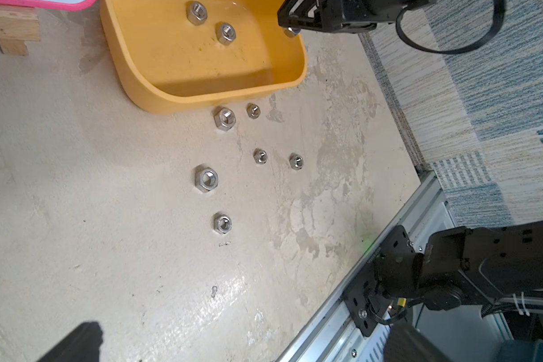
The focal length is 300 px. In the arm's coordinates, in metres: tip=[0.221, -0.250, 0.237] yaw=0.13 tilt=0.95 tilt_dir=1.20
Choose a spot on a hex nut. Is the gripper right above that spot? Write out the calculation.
Hex nut: pixel (197, 15)
Spot straight below the gripper: (111, 298)
Gap right in the picture ≈ 0.056 m
Gap up in the picture ≈ 0.312 m
Picture right, in the arm's axes = (cos(yaw), sin(yaw)) = (cos(0.13), sin(0.13)) = (0.992, 0.130)
Picture up, in the arm's axes = (-sin(yaw), cos(yaw)) = (-0.130, 0.992)
Move = gap right × picture right + gap up × picture up = 0.056 × (0.992, 0.130) + 0.312 × (-0.130, 0.992) = (0.015, 0.317) m
Target = tip + move = (0.221, -0.250) + (0.015, 0.317) = (0.236, 0.067) m
Distance to move = √(0.015² + 0.317²) = 0.317 m
Lined up (within 0.02 m)? 0.317 ≥ 0.02, so no
